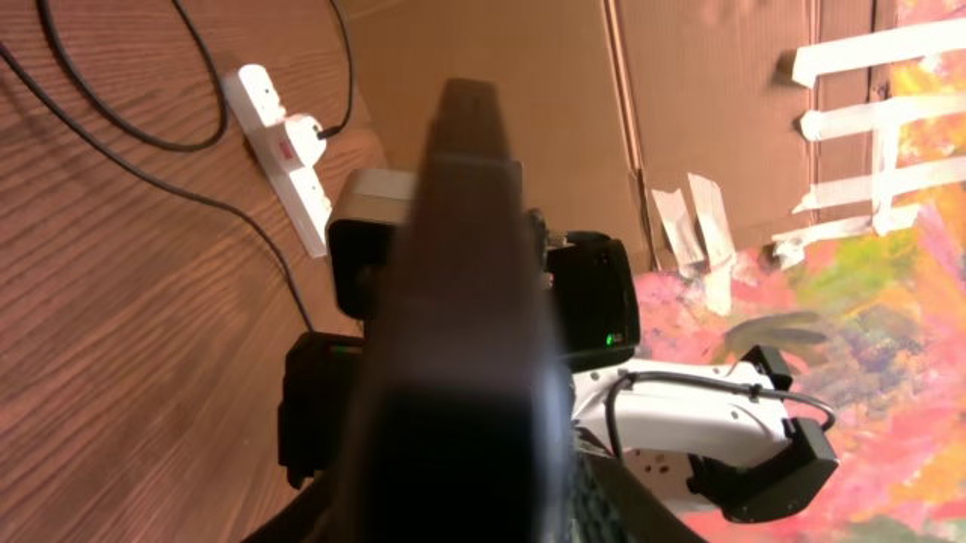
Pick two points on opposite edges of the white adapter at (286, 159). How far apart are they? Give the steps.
True size ≈ 6.7 cm
Edge pixels: (264, 171), (323, 140)
Size in pixels = √((323 - 264)² + (171 - 140)²) = 67 px
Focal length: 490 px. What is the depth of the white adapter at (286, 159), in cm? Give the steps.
Distance = focal length · true size / size in pixels = 490 · 6.7 / 67 = 49.0 cm
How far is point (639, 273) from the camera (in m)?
1.022
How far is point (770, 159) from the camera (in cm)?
90.2
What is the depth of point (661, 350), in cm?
111.5
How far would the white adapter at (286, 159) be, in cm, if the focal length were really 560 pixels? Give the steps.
Distance = focal length · true size / size in pixels = 560 · 6.7 / 67 = 56.0 cm
